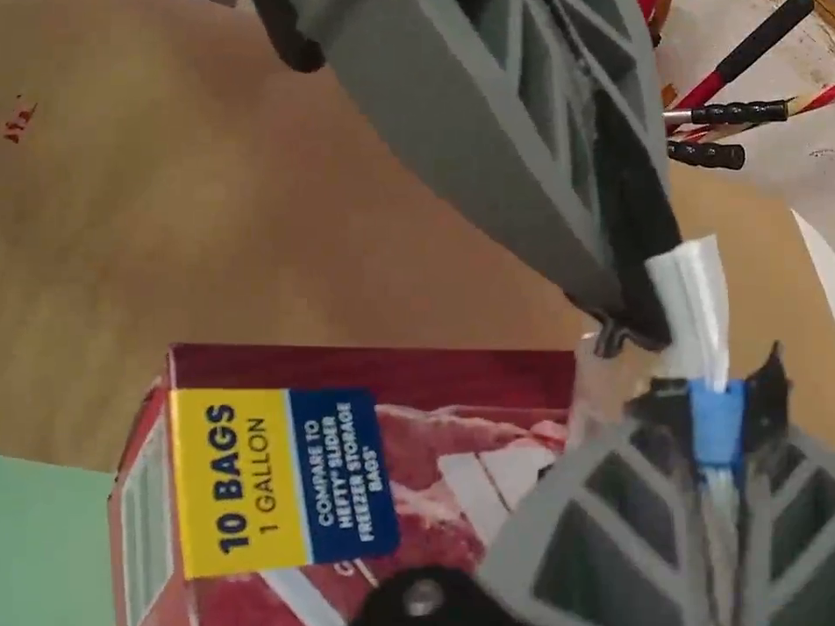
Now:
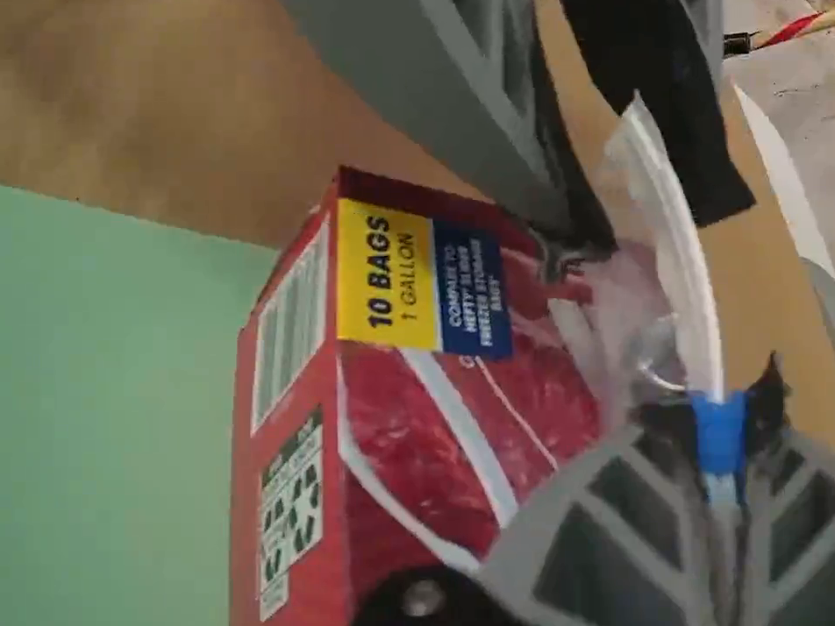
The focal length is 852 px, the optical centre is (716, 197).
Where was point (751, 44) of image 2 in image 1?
[788, 110]
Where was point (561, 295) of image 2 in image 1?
hidden
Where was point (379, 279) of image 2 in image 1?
moved
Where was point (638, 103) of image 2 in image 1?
moved
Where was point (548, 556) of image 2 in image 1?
on the gripper
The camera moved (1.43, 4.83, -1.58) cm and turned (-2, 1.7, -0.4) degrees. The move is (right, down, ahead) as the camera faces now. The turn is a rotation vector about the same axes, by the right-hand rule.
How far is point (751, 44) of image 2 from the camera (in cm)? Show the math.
Same point in image 1: (788, 110)
Lens distortion: small
With the camera's turn undone = (788, 110) rotated by (2, -1.7, 0.4) degrees = (764, 80)
Shift in y = 80 - 44 = 36 px
Pixels from centre = 80 - 197 = -117 px
Depth = (focal length * move down - pixels from centre * move ahead) / shift = (852 * 4.83 - (-117) * (-1.58)) / 36 = (4115.16 - 184.86) / 36 = 3930.3 / 36 = 109.2 cm
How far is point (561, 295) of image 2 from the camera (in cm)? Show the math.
Same point in image 1: hidden, so can't triangulate
Estimated depth: about 16.3 cm
